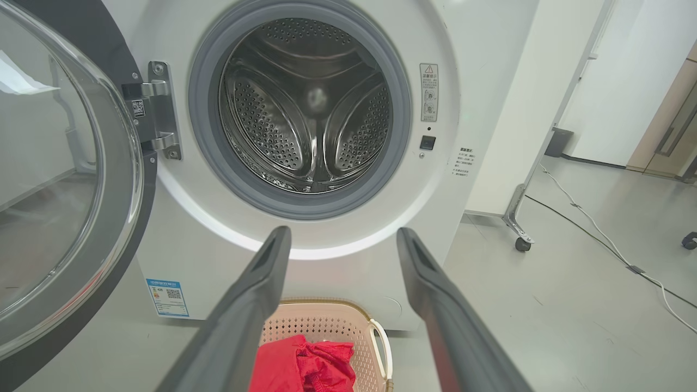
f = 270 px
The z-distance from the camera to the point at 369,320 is 17.8 inches.
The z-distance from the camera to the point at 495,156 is 39.6 inches.
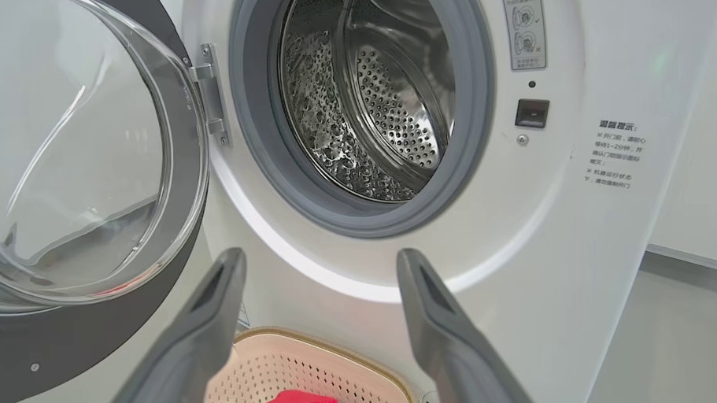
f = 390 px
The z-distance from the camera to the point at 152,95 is 17.4 inches.
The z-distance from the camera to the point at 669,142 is 10.6 inches.
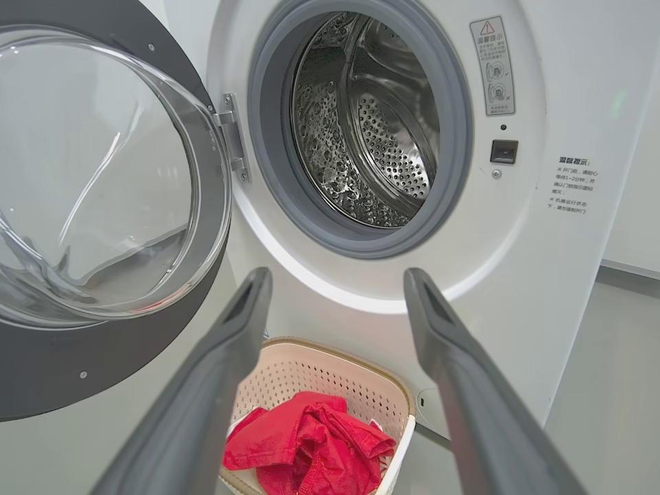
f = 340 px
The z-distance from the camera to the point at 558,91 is 10.2 inches.
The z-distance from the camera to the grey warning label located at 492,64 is 11.4 inches.
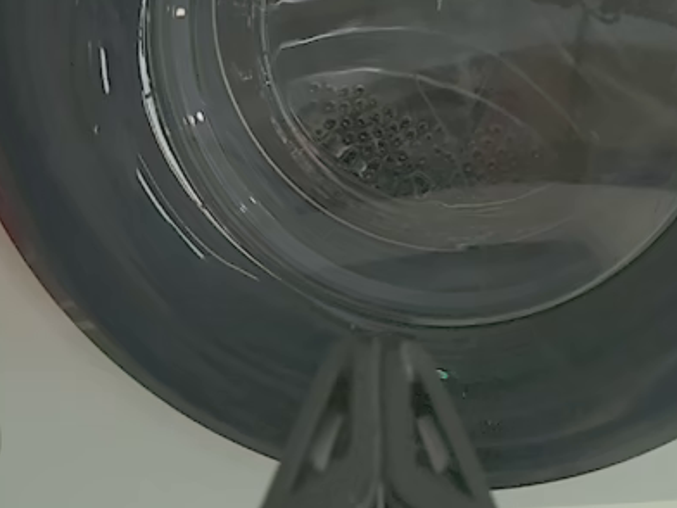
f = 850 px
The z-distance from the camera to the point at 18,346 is 20.0 inches.
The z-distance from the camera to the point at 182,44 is 17.2 inches.
